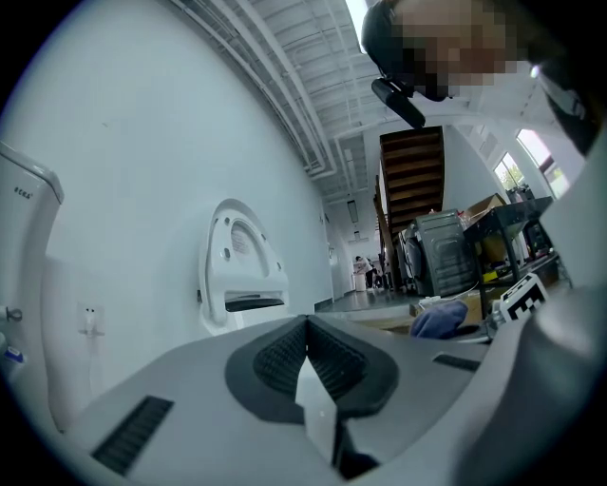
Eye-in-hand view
The distance between the lens and the spot at 353,131 is 1.68 m.
Between the spot at 273,173 and the spot at 238,188, the one more in the foreground is the spot at 238,188.
The spot at 357,178 lies at roughly 2.91 m from the camera.
Looking at the spot at 422,209 and the spot at 224,153, what sits nearer the lens is the spot at 224,153.
The scene depth at the spot at 360,139 is 2.03 m.
